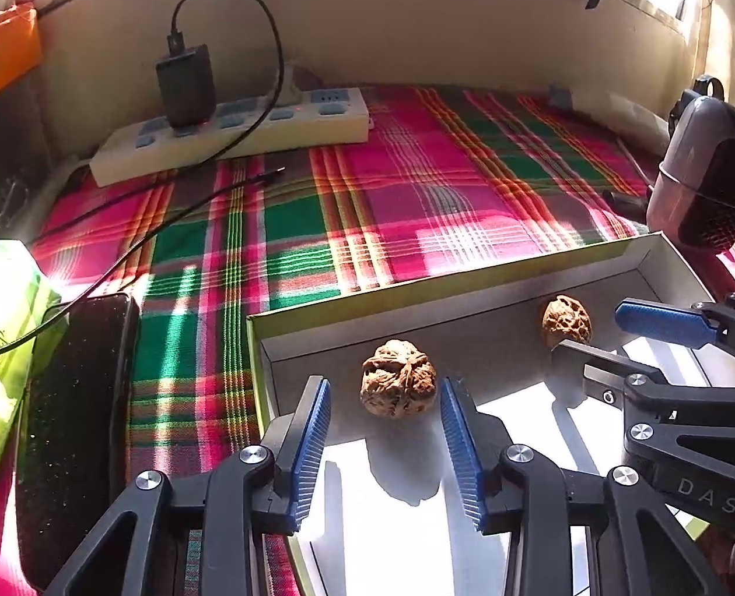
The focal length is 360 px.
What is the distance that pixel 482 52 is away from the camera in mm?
353

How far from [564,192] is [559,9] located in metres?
0.306

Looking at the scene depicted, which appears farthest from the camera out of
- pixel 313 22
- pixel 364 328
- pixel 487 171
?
pixel 313 22

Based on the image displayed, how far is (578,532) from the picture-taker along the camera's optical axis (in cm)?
10.7

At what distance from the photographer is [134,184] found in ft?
0.821

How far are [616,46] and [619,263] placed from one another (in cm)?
43.9

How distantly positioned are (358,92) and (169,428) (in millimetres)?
305

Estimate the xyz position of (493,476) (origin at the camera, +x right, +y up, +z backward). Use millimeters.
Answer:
(28, -41, -71)

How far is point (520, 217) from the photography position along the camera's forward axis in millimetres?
225

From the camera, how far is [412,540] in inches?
4.33

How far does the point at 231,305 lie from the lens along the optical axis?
0.574ft

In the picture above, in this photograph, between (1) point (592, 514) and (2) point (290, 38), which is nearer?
(1) point (592, 514)

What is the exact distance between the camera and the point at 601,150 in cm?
31.8

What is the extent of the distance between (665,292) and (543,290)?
101mm

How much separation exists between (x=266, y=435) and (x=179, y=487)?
2.8cm

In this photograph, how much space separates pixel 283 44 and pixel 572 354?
0.391 meters

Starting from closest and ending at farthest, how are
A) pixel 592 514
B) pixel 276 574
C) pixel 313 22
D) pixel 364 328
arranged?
1. pixel 592 514
2. pixel 276 574
3. pixel 364 328
4. pixel 313 22

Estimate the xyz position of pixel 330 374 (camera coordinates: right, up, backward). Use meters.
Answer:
(-0.016, -0.033, -0.151)

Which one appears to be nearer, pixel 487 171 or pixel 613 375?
pixel 613 375

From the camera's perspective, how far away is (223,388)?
0.146m

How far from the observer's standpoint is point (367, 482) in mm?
124

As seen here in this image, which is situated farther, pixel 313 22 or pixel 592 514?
pixel 313 22

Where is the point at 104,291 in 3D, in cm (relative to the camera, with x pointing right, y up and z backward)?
(-16.0, 0.4, -17.6)
